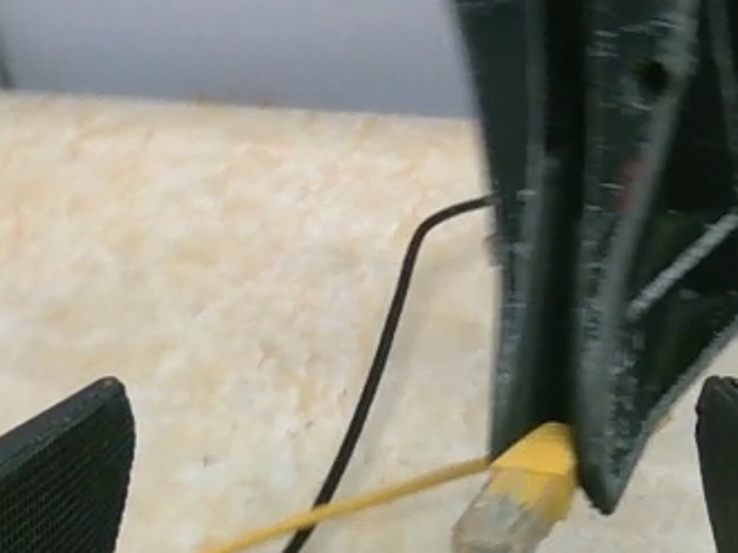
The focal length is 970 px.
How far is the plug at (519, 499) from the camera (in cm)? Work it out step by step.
Physical span ~ 1.3 cm
Edge pixels: (488, 480), (556, 522)
Span in the image = sqrt((556 - 488)**2 + (522 - 480)**2) = 80 px
Depth = focal length * physical span / span in the image = 970 * 1.3 / 80 = 15.8 cm
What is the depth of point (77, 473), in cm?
12.4
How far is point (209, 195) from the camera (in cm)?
70.5
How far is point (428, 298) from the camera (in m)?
0.592
